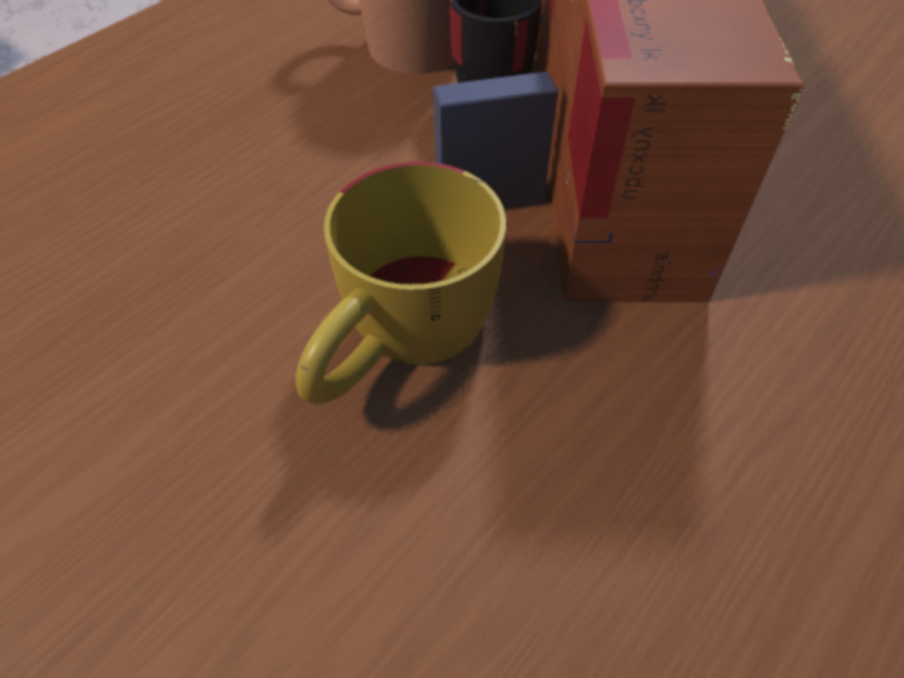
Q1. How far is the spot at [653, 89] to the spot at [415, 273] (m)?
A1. ~0.134 metres

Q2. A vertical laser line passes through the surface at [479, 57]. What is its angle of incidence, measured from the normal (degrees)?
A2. ~87°

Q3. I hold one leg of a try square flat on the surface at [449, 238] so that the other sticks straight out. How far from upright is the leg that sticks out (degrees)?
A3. ~81°

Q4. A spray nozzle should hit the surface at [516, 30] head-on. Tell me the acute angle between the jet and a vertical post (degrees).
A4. ~89°

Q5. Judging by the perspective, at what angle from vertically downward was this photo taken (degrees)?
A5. ~37°

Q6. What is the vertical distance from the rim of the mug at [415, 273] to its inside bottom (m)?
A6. ~0.050 metres

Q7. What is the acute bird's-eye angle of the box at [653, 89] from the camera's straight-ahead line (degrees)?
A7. ~1°

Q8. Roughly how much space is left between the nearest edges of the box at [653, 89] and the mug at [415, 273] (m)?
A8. ~0.030 metres

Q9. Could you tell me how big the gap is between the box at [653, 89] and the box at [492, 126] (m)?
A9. ~0.005 metres

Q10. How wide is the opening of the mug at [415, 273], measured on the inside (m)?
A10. ~0.066 metres

